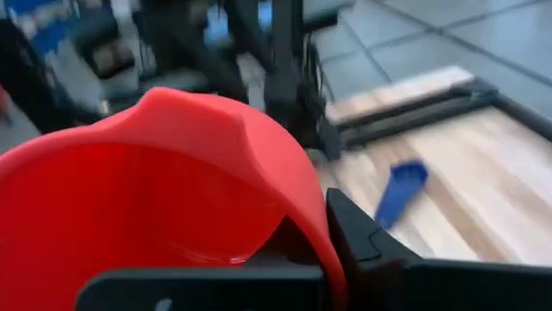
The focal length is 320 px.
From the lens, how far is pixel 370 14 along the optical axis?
12.448ft

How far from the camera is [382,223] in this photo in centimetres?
45.5

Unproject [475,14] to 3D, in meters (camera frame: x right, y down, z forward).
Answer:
(2.036, -1.444, 3.139)

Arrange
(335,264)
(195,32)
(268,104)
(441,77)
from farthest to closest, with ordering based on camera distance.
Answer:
(441,77), (268,104), (195,32), (335,264)

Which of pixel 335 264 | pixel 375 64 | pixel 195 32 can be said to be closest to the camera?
pixel 335 264

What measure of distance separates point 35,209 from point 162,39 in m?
0.168

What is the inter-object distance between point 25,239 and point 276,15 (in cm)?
45.5

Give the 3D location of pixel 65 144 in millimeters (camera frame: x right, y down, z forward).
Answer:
(-47, -2, 71)

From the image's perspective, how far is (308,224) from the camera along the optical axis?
0.221ft

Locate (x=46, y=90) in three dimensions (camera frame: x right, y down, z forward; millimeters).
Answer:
(-317, -90, 443)

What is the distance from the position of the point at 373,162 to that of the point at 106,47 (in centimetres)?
46.1

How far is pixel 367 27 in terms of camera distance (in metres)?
3.491

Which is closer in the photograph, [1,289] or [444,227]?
[1,289]

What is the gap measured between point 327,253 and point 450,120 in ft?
2.095

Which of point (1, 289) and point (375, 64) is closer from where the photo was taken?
point (1, 289)

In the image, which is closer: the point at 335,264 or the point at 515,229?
the point at 335,264

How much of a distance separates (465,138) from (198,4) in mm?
516

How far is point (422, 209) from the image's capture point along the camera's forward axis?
46.4cm

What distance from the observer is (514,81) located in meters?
2.145

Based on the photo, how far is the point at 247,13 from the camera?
0.246 m

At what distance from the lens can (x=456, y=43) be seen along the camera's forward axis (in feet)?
8.990

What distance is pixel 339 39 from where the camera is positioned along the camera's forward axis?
3.393 m

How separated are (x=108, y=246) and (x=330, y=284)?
8.8 cm
